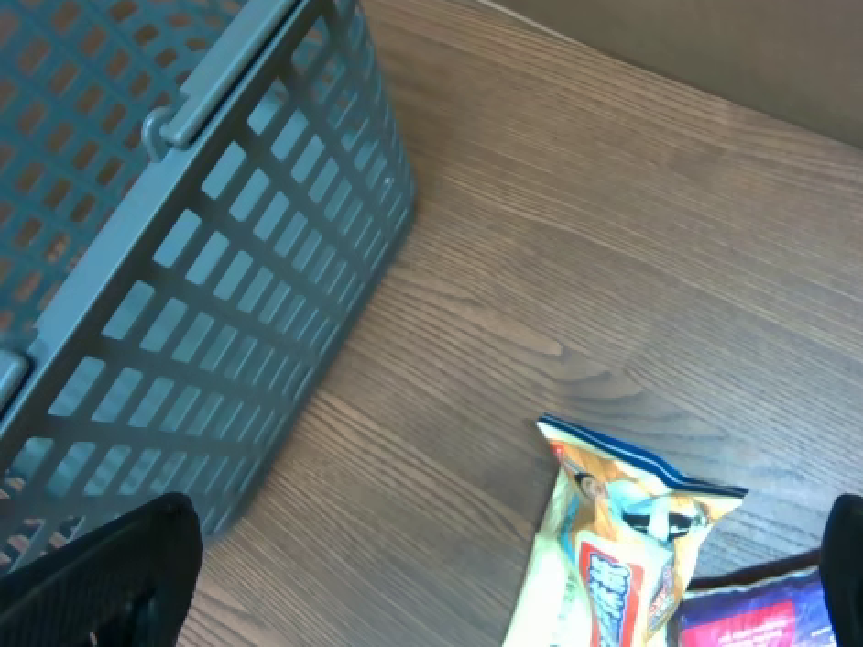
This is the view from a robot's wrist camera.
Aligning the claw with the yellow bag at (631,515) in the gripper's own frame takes 7.6 centimeters right and 18.1 centimeters down.
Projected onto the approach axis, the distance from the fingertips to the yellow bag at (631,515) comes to 18.7 centimeters.
